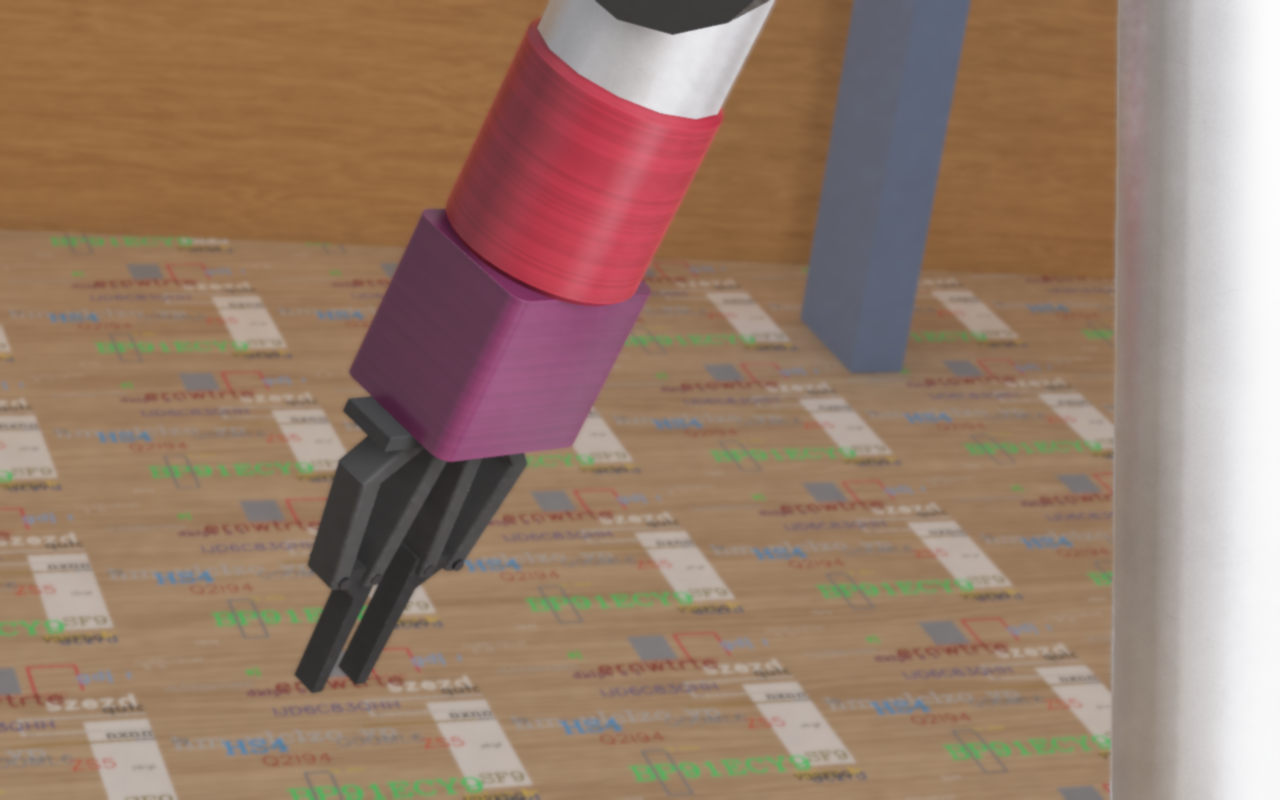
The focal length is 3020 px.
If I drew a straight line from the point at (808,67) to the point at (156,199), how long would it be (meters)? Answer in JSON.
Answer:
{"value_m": 1.0}
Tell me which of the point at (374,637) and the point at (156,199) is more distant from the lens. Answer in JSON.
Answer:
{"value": "point at (156,199)"}
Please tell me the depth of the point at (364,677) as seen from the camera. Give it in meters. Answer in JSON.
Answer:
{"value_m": 1.1}
